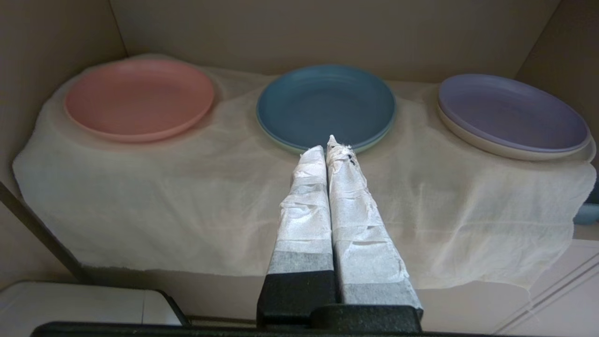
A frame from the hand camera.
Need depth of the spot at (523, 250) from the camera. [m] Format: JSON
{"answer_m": 0.385}
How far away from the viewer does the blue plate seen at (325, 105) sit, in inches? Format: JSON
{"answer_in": 17.0}
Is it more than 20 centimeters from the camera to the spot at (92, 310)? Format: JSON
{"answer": true}
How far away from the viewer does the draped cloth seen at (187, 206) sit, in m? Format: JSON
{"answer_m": 0.357}
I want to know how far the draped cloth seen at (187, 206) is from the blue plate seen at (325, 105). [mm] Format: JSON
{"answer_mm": 231}
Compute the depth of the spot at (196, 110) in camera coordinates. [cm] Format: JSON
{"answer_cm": 41.0}
